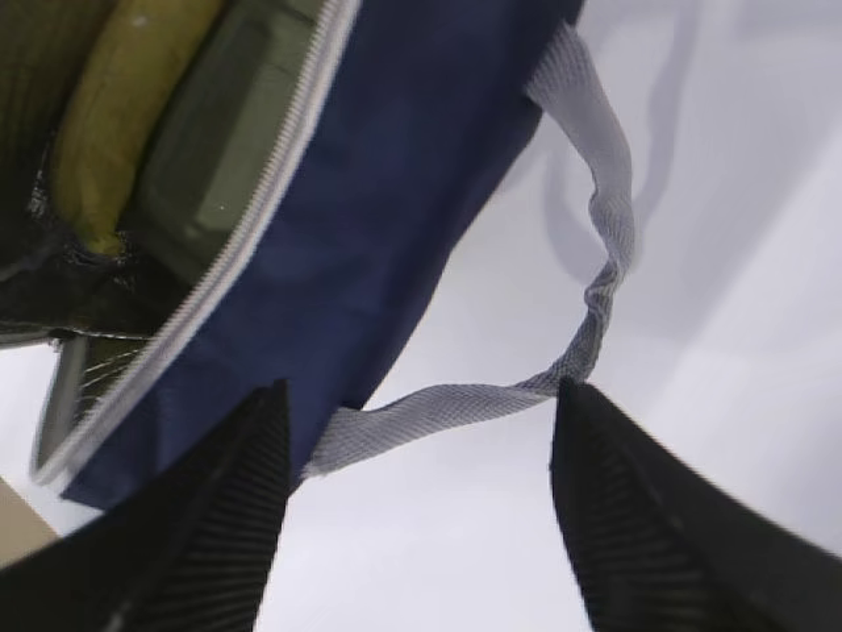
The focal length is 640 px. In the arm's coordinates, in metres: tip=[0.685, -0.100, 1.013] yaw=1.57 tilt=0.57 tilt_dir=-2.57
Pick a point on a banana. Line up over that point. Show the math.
Banana: pixel (125, 119)
Where the gripper would land: (546, 361)
Gap right in the image ≈ -0.163 m
Gap up in the image ≈ 0.107 m
Image right, in the arm's axes = (cos(yaw), sin(yaw)) = (cos(1.57), sin(1.57)) = (0.001, 1.000)
Image up, in the arm's axes = (-sin(yaw), cos(yaw)) = (-1.000, 0.001)
Move = gap right × image right + gap up × image up = -0.163 × (0.001, 1.000) + 0.107 × (-1.000, 0.001) = (-0.107, -0.163) m
New position = tip + move = (0.685, -0.100) + (-0.107, -0.163) = (0.578, -0.263) m
Distance to move = √((-0.107)² + (-0.163)²) = 0.195 m
Lined up before moving (within 0.02 m)? 0.195 ≥ 0.02, so no
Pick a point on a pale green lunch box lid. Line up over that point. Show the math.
Pale green lunch box lid: pixel (217, 158)
Where the gripper would land: (546, 361)
Gap right in the image ≈ -0.137 m
Gap up in the image ≈ 0.094 m
Image right, in the arm's axes = (cos(yaw), sin(yaw)) = (cos(1.57), sin(1.57)) = (0.001, 1.000)
Image up, in the arm's axes = (-sin(yaw), cos(yaw)) = (-1.000, 0.001)
Move = gap right × image right + gap up × image up = -0.137 × (0.001, 1.000) + 0.094 × (-1.000, 0.001) = (-0.094, -0.137) m
New position = tip + move = (0.685, -0.100) + (-0.094, -0.137) = (0.591, -0.237) m
Distance to move = √((-0.094)² + (-0.137)²) = 0.166 m
Lined up before moving (within 0.02 m)? 0.166 ≥ 0.02, so no
